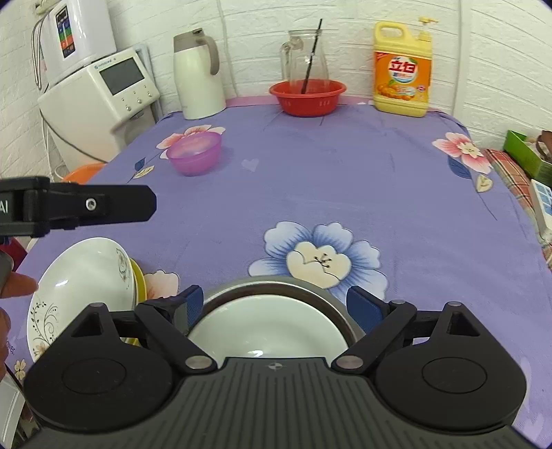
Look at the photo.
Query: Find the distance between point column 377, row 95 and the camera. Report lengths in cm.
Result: Looks like 53.5 centimetres.
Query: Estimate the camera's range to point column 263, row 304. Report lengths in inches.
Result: Maybe 6.4 inches.
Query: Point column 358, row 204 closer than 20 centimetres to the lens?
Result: No
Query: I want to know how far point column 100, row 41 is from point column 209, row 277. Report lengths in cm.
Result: It's about 80.3 centimetres.
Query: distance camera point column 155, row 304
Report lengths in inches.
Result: Around 3.6 inches.
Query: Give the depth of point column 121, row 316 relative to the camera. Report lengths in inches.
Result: I'd estimate 3.0 inches.
